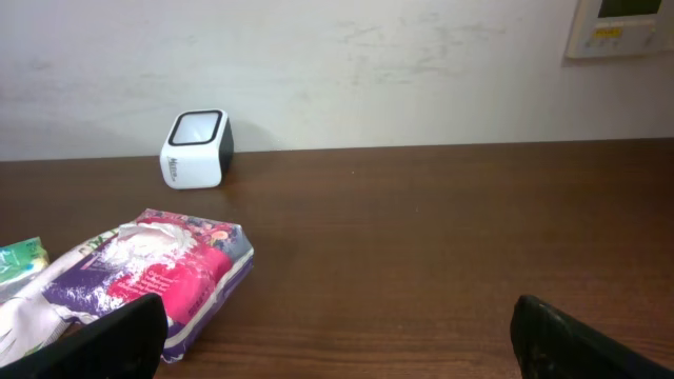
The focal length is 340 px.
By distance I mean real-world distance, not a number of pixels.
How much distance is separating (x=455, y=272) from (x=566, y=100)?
43.1cm

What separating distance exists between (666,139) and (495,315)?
57.1cm

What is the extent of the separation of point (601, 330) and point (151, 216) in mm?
423

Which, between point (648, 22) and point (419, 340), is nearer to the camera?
point (419, 340)

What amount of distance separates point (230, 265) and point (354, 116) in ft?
1.247

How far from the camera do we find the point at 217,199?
49.4 cm

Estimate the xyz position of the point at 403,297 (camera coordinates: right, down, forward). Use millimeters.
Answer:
(65, 101, 316)

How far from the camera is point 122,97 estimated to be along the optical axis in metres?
0.605

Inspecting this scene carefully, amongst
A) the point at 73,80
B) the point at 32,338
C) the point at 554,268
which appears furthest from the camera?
the point at 73,80

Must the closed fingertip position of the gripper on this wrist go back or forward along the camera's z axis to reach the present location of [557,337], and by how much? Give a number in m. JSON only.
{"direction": "back", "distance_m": 0.020}

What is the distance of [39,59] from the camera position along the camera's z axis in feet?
1.895

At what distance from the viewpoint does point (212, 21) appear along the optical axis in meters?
0.537

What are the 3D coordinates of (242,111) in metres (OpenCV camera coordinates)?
(-0.162, -0.137, 0.608)

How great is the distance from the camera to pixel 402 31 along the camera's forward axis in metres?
0.534

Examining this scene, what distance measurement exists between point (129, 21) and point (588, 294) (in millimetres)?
707

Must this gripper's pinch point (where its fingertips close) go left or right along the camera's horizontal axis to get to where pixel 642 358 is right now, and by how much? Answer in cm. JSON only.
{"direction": "right", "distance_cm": 5.6}

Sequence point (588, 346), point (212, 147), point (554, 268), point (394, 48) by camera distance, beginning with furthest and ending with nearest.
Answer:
1. point (394, 48)
2. point (212, 147)
3. point (554, 268)
4. point (588, 346)

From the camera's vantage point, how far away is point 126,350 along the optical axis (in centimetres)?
7.9

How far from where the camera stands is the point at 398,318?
0.970ft

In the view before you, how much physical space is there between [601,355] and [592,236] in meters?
0.396

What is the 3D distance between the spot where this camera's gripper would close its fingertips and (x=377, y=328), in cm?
21.3

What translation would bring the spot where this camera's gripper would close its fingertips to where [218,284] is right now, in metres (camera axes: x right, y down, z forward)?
(-0.098, 0.048, 0.197)

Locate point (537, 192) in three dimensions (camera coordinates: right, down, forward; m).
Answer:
(0.278, 0.005, 0.464)

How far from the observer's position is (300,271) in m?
0.354

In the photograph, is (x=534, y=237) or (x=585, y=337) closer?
(x=585, y=337)

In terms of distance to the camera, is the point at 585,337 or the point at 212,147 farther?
the point at 212,147

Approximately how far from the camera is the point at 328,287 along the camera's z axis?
1.087 feet
